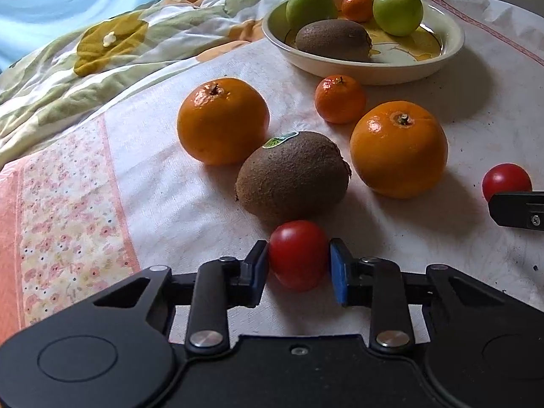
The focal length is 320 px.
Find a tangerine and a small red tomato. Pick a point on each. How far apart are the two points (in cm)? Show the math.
Tangerine: at (223, 118), depth ~ 18.5 cm
Small red tomato: at (298, 246), depth ~ 13.9 cm
Difference in the image plane ~ 8.0 cm
Depth difference = 18.5 - 13.9 = 4.6 cm
Distance = sqrt(difference in the image plane**2 + depth difference**2) = sqrt(8.0**2 + 4.6**2) = 9.2 cm
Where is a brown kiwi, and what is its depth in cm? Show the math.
Pixel: (294, 179)
Edge pixels: (237, 197), (342, 158)
Size in pixels = sqrt((342 - 237)**2 + (197 - 158)**2) = 112 px
Actual size ~ 6.1 cm
Distance = focal length * actual size / size in pixels = 320 * 6.1 / 112 = 17.4 cm
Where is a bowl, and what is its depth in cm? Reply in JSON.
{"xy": [402, 66], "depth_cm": 21.7}
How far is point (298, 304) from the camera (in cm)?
15.2
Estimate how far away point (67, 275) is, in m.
0.16
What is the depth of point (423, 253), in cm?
16.3
